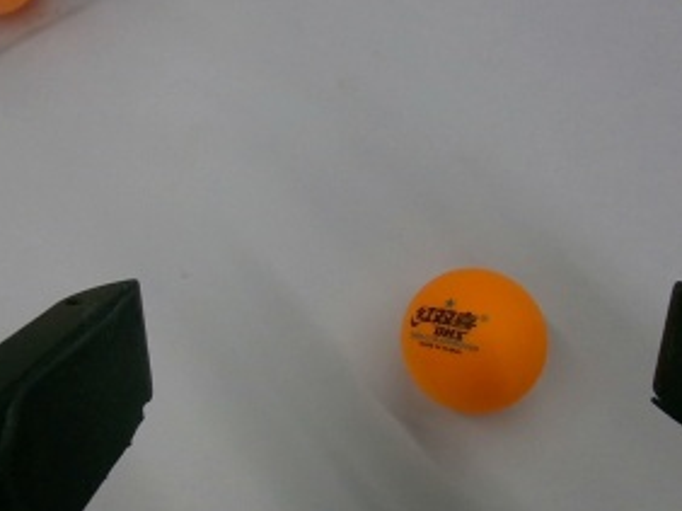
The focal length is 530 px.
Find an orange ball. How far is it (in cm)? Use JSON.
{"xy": [472, 328], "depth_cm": 12.8}
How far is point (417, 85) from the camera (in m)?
0.205
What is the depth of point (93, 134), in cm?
19.4
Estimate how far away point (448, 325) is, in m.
0.130
